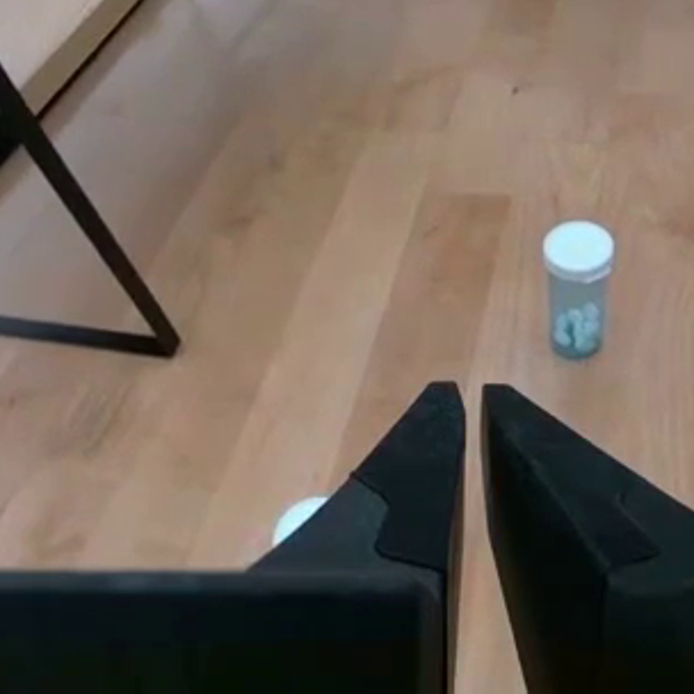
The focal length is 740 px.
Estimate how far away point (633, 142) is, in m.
0.405
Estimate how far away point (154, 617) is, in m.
0.035
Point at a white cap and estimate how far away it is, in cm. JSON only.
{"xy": [580, 240], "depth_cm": 28.4}
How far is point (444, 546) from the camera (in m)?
0.062
